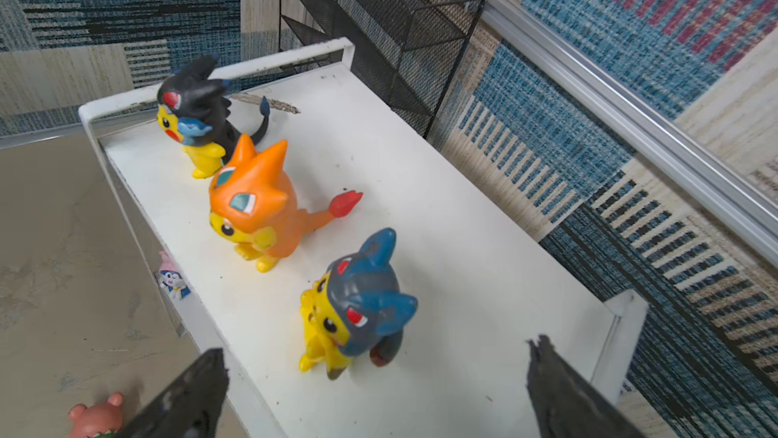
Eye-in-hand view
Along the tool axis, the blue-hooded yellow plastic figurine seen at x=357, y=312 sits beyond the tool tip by 3.2 cm.
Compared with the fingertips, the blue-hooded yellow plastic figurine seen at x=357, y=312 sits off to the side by 0.6 cm left.
